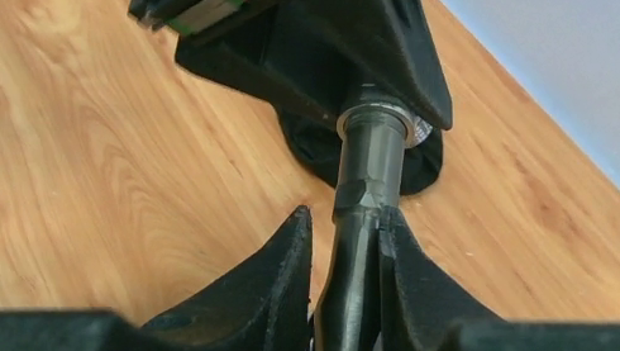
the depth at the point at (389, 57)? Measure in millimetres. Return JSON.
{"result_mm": 151}

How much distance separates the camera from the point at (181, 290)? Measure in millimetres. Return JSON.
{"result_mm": 372}

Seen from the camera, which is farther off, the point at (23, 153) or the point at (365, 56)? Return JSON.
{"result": "point at (23, 153)"}

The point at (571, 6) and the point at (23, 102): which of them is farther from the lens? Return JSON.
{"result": "point at (571, 6)"}

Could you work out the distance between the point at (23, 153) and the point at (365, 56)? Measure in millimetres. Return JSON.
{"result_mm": 323}

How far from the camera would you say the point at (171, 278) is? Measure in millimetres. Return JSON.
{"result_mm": 375}

